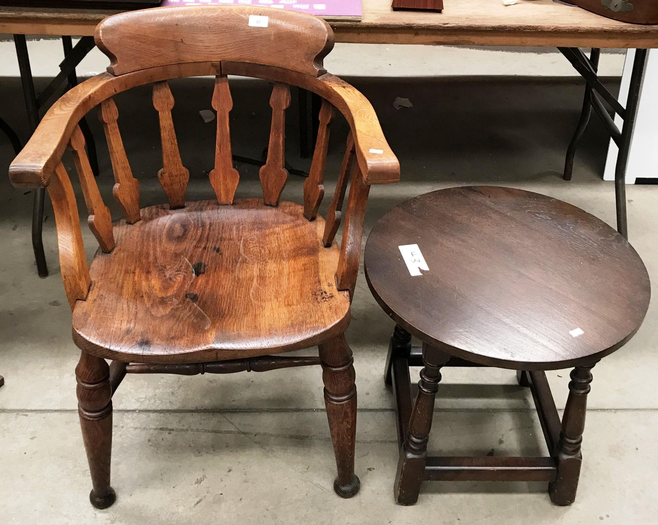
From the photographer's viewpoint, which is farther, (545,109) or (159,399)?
(545,109)

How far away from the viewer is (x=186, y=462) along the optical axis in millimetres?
1417

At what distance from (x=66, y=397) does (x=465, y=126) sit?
212cm

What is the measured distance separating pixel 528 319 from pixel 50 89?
1.57m

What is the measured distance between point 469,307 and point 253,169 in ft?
5.27

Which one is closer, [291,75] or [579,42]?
[291,75]

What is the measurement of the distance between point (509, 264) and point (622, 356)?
76 centimetres

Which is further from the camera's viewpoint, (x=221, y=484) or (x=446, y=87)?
(x=446, y=87)

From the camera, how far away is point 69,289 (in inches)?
42.6

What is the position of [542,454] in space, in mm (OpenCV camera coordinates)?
(503, 453, 1457)

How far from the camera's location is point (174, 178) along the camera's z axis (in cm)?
135

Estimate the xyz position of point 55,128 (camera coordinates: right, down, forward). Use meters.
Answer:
(-0.45, -0.22, 1.01)

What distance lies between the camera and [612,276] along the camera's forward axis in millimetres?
1140

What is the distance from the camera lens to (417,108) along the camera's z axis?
3.07 meters

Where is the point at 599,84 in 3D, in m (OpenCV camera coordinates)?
(0.85, -0.56, 1.94)

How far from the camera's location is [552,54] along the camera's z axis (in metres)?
3.72

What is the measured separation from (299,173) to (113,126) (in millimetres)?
1253

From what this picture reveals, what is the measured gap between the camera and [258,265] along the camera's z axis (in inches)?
48.3

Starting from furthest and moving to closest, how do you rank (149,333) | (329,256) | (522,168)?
(522,168)
(329,256)
(149,333)

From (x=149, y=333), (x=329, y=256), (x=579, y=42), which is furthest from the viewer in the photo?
(x=579, y=42)

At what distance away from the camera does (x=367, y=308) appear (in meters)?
1.87

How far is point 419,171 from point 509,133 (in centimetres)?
60

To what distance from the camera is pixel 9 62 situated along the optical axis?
3393 millimetres
